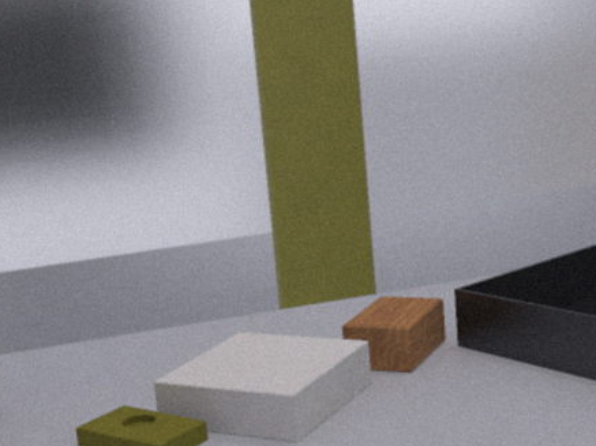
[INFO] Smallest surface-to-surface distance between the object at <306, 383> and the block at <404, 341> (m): 0.02 meters
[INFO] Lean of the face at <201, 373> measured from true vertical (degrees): 90 degrees
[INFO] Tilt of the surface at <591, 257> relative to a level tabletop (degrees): 90 degrees
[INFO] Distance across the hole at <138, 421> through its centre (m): 0.02 meters
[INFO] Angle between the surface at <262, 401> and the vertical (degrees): 0 degrees
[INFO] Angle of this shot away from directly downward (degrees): 79 degrees
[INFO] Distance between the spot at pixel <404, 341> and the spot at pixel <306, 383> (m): 0.10 meters
